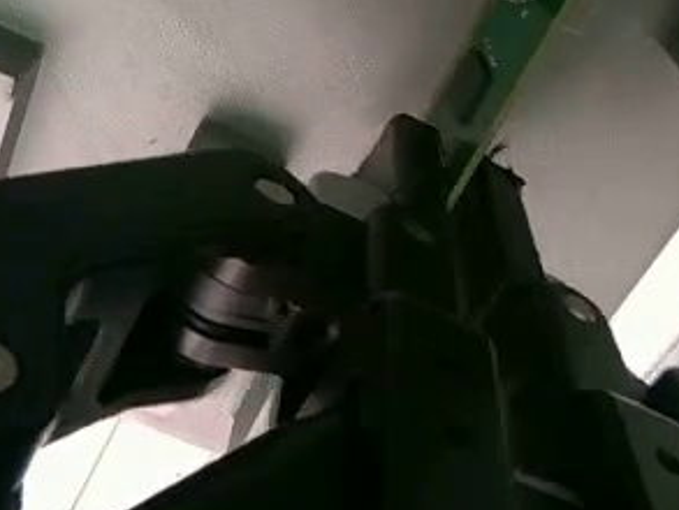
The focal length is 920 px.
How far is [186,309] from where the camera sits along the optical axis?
4.20 inches

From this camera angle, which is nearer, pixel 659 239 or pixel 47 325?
pixel 47 325

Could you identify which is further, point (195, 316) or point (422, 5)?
point (422, 5)

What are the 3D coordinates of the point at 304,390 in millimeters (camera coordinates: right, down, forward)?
(-4, 16, 110)

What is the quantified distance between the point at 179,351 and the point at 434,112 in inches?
2.92

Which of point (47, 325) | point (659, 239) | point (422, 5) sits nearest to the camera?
point (47, 325)

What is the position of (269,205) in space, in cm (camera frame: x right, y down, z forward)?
(-0.8, -0.6, 11.0)

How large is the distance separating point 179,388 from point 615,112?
0.314ft

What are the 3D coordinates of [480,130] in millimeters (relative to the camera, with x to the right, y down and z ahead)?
(22, -19, 140)

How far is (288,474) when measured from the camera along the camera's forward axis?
0.080m

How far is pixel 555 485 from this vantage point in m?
0.094

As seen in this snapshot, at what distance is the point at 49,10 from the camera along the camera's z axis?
0.520ft

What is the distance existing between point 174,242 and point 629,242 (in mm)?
107

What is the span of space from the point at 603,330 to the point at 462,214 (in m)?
0.033

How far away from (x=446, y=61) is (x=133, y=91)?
0.184 feet

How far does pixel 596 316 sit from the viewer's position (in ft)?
0.407

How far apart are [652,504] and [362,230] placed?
5.2cm

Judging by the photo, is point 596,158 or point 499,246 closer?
point 499,246

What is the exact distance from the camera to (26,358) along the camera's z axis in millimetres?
74

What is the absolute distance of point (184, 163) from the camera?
10.9 cm

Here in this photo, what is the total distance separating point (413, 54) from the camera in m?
0.158

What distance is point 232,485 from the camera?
0.076 meters

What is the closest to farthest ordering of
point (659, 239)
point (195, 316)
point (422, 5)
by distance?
point (195, 316), point (422, 5), point (659, 239)
